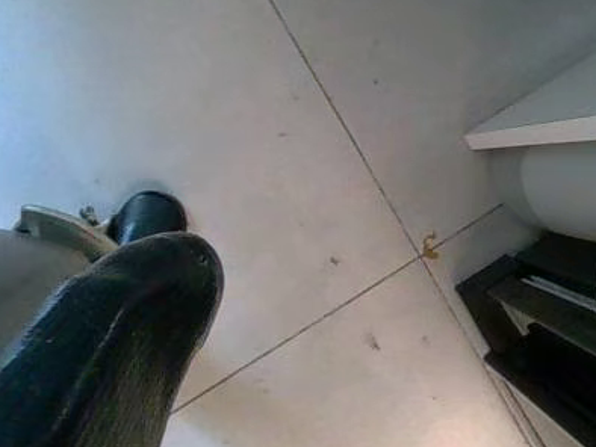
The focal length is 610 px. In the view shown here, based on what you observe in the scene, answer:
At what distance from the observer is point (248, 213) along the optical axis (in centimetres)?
60.0

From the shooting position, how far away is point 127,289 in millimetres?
76

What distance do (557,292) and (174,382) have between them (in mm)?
503

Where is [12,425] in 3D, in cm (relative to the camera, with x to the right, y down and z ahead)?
(-2.6, 1.9, 6.0)

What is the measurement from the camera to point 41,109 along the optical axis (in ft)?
1.878

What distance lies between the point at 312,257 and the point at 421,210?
4.69 inches

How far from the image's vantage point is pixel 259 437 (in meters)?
0.637

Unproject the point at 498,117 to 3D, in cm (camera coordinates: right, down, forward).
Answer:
(19.6, -10.4, 57.9)

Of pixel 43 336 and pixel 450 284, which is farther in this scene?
pixel 450 284

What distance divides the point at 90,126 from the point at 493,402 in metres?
0.495

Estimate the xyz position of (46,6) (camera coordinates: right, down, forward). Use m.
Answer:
(-0.223, -0.194, 0.562)

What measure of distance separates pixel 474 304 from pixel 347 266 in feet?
0.450

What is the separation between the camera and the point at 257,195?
0.597 m

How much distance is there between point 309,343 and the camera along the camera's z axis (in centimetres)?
62.5

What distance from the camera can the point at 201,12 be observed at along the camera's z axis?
568mm

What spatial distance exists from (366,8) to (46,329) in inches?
22.00

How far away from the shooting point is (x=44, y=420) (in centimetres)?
6.1

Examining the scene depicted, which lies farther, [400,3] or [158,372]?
[400,3]

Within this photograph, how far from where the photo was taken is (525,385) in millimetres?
544

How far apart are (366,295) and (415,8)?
0.945 ft
